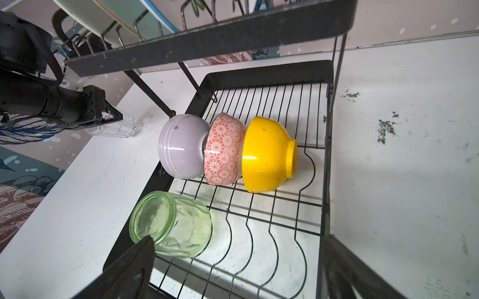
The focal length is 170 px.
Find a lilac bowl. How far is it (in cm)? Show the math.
Position in the image: (181, 144)
Opposite edges: (178, 178), (187, 114)
Size in the image = sqrt((187 - 178)^2 + (178 - 114)^2) = 65 px
Actual size ≈ 10.4 cm
Depth = focal length * actual size / size in the image = 170 * 10.4 / 65 = 27.2 cm
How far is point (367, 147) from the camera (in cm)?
27.7
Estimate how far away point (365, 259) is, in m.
0.211
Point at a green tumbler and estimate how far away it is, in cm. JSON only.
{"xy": [176, 225], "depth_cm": 20.7}
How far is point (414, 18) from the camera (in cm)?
35.4
